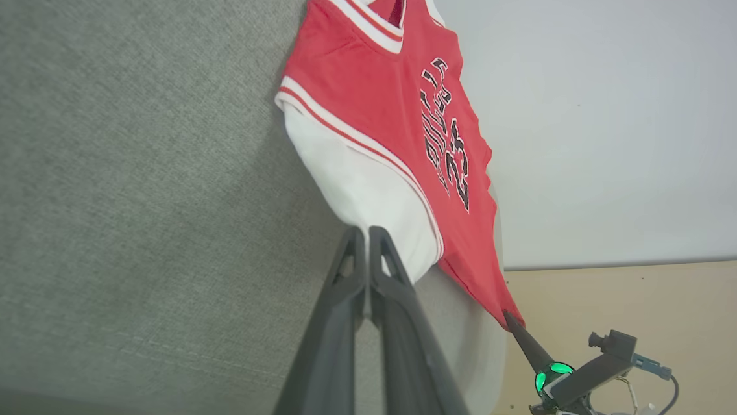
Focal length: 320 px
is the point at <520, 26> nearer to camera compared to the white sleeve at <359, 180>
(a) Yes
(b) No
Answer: (b) No
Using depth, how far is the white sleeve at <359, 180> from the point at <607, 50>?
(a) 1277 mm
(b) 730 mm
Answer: (b) 730 mm
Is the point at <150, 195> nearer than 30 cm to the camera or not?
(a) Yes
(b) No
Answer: (a) Yes
